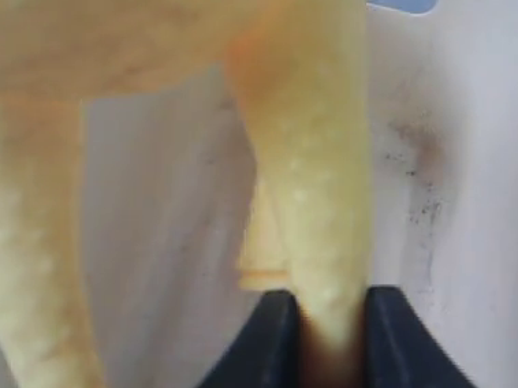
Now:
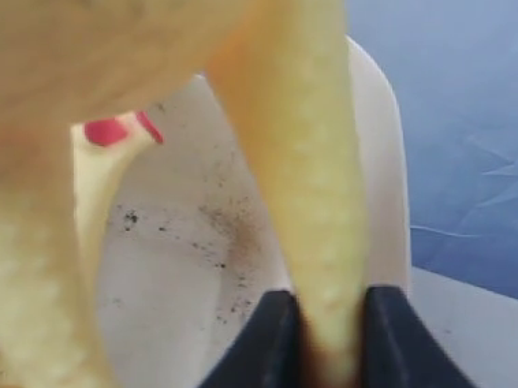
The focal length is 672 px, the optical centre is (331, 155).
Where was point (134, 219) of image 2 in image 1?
hidden
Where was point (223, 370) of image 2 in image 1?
on the gripper
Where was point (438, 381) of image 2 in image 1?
on the gripper
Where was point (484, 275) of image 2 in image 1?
out of view
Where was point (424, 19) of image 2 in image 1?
out of view
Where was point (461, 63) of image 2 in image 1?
out of view
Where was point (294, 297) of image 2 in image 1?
on the gripper
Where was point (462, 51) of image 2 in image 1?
out of view
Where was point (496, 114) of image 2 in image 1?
out of view
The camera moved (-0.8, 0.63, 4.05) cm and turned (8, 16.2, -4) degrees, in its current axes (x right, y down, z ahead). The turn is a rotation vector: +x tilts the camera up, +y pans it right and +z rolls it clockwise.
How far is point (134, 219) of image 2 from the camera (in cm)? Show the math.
Same point in image 1: hidden, so can't triangulate
Estimated depth ≈ 34.3 cm
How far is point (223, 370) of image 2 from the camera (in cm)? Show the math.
Same point in image 1: it moves with the camera, so can't triangulate
Estimated depth ≈ 8.8 cm
